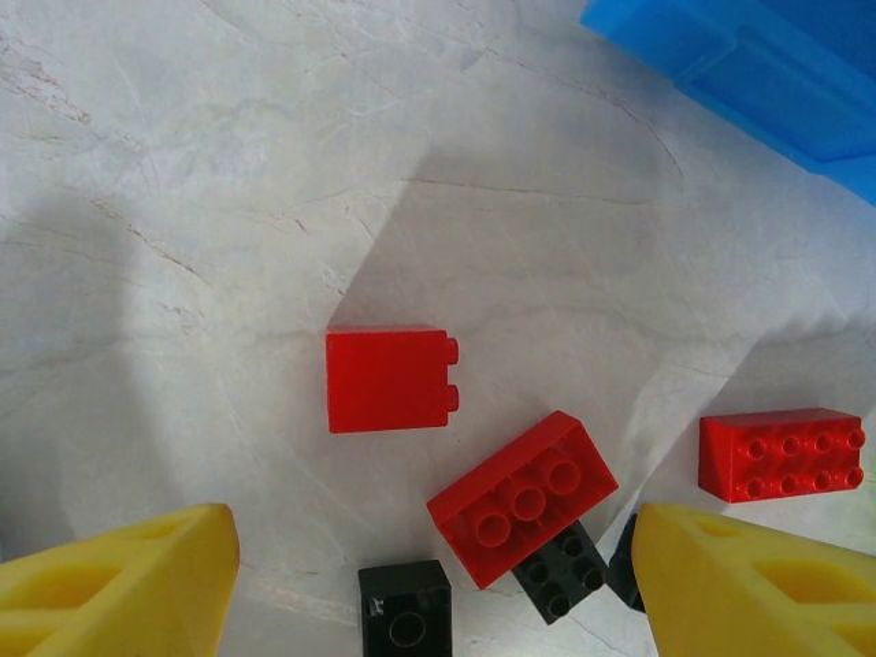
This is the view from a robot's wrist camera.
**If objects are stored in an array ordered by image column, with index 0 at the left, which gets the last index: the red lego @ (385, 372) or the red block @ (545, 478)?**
the red block

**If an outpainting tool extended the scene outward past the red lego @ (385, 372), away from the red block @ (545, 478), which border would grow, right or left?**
left

